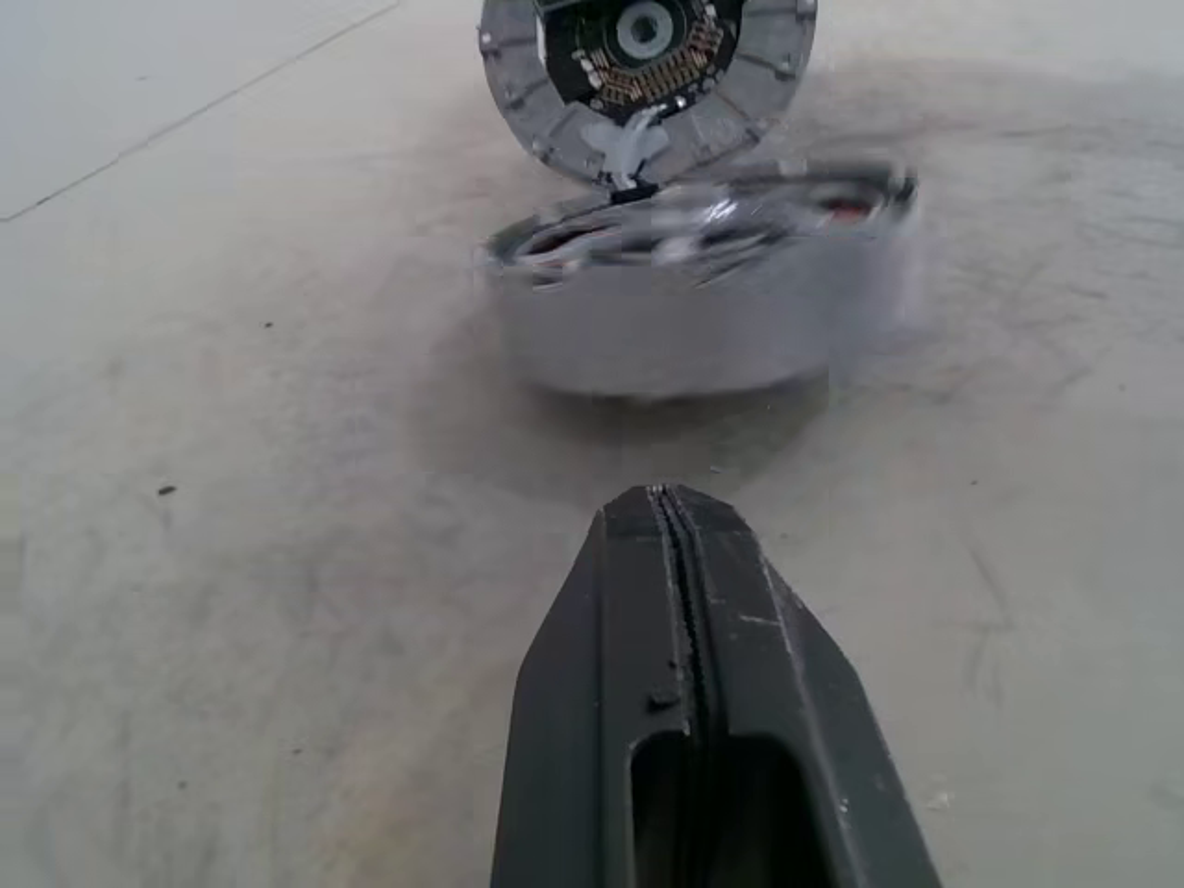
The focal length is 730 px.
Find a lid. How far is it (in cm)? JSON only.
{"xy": [668, 87], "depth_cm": 18.9}
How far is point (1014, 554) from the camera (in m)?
0.13
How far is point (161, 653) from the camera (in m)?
0.13
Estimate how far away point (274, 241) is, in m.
0.22
